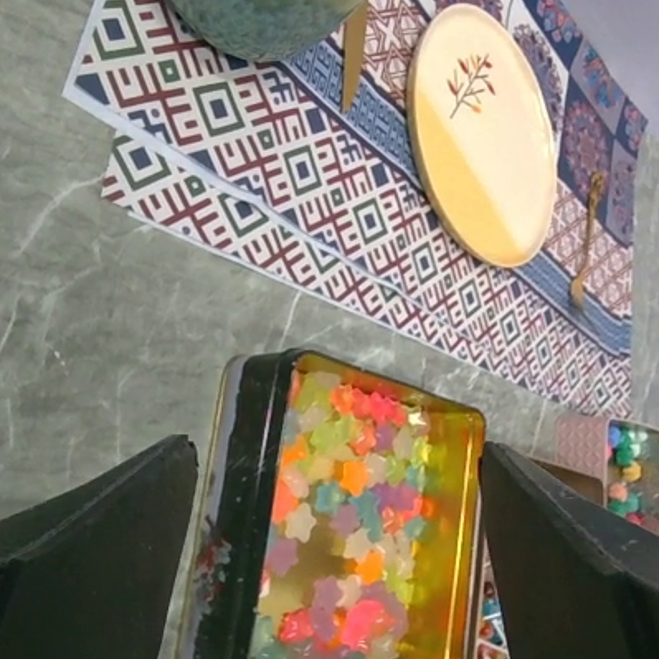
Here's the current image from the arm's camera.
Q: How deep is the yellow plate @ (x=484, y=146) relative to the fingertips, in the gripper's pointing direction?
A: Roughly 396 mm.
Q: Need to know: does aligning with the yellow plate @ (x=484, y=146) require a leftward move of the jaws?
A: No.
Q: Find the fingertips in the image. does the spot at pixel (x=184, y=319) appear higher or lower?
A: Higher.
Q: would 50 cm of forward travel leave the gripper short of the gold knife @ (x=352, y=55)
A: No.
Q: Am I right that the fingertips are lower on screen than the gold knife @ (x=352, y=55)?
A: Yes.
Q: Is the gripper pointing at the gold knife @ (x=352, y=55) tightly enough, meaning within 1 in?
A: No.
